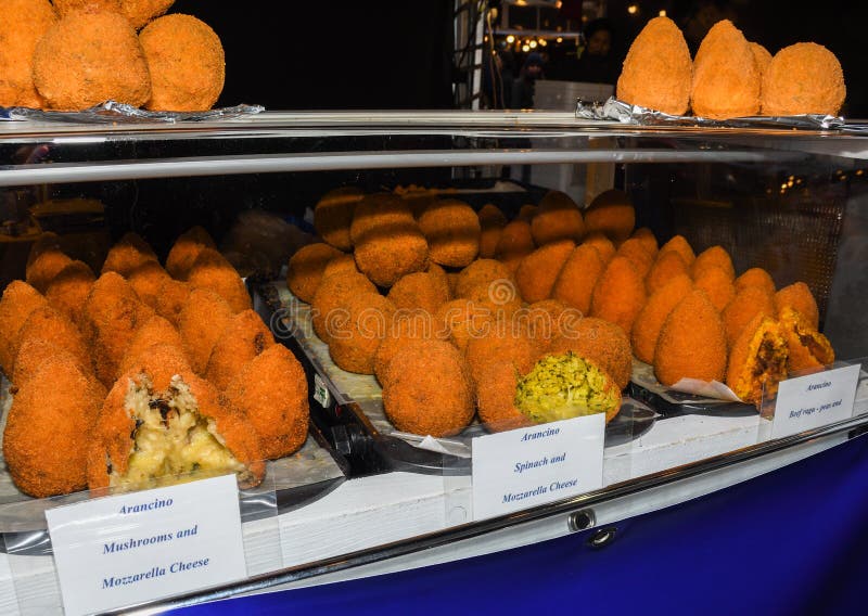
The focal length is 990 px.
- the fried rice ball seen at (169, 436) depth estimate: 54.3 cm
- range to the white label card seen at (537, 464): 57.4 cm
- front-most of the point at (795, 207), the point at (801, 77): the point at (801, 77)
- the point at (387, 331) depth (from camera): 76.8 cm
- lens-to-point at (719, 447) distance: 68.6 cm
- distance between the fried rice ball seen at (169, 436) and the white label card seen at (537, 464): 20.8 cm
